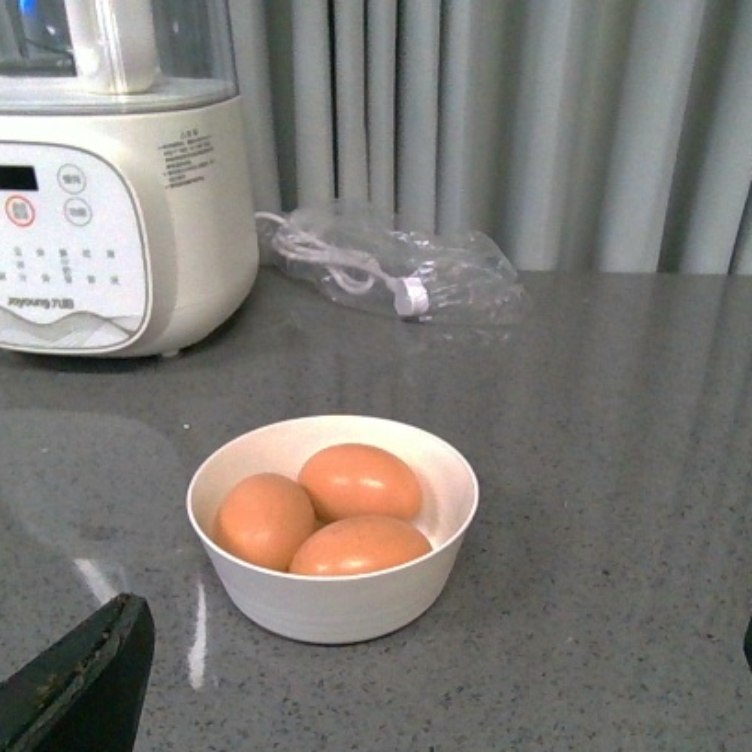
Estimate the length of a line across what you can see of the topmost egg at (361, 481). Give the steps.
Real span ≈ 5.2 cm
Edges: (300, 483), (418, 480)
Apparent span = √((418 - 300)² + (483 - 480)²) = 118 px
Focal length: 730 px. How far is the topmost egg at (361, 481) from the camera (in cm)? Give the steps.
Distance from the camera = focal length · real span / apparent span = 730 · 5.2 / 118 = 32.2 cm
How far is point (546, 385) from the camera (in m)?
0.497
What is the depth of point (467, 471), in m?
0.311
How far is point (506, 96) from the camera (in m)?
0.669
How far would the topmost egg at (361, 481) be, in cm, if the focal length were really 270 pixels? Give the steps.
Distance from the camera = focal length · real span / apparent span = 270 · 5.2 / 118 = 11.9 cm
